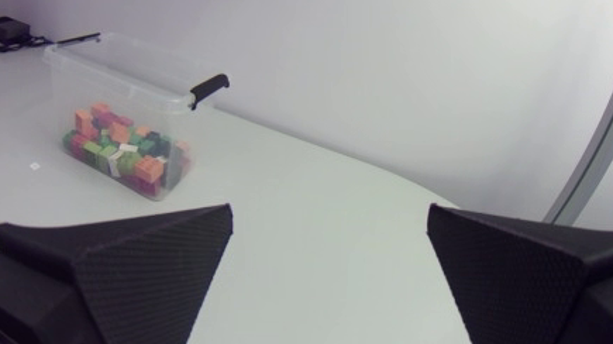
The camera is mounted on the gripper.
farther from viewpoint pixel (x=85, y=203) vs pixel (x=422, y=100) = pixel (x=422, y=100)
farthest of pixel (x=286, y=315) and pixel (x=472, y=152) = pixel (x=472, y=152)
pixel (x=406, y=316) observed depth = 40.4cm
